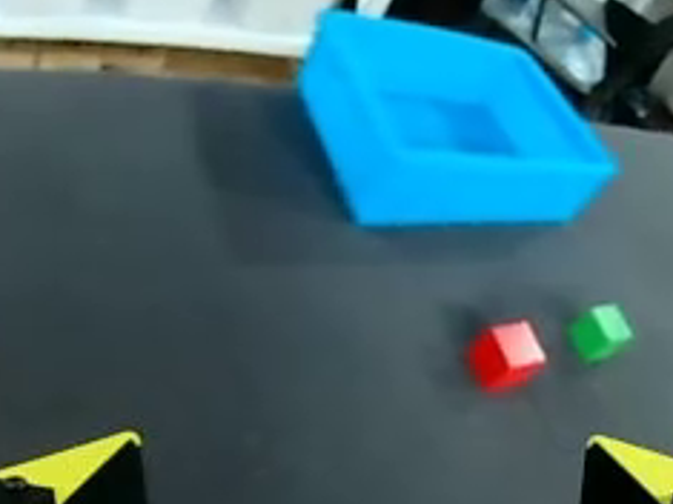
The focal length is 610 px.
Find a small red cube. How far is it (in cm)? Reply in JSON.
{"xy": [505, 353], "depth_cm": 34.7}
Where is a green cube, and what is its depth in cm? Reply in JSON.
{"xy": [602, 330], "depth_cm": 39.9}
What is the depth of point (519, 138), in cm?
56.0
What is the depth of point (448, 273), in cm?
41.5
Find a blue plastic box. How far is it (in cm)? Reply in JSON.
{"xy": [442, 124], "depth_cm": 53.8}
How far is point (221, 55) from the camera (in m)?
1.67
